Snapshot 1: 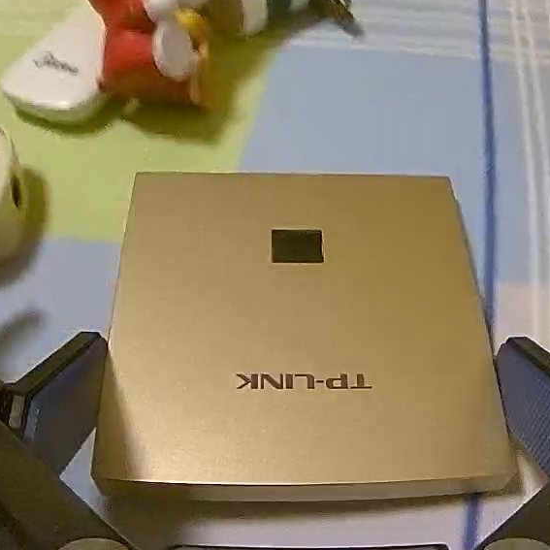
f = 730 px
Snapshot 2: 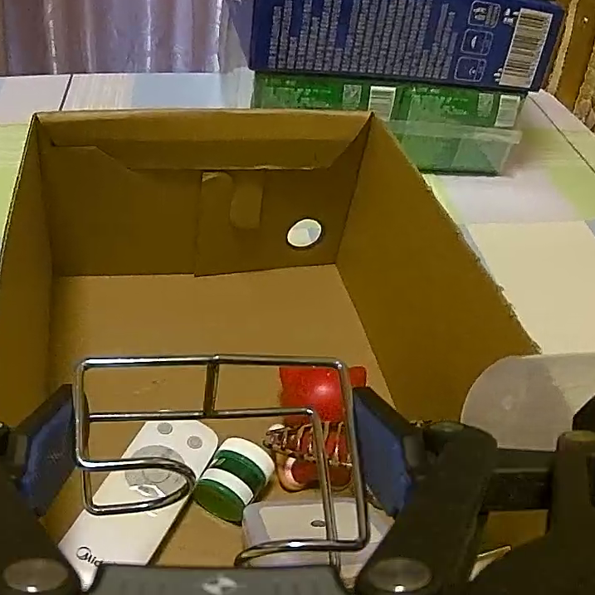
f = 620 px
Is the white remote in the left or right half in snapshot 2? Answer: left
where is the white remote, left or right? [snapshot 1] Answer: left
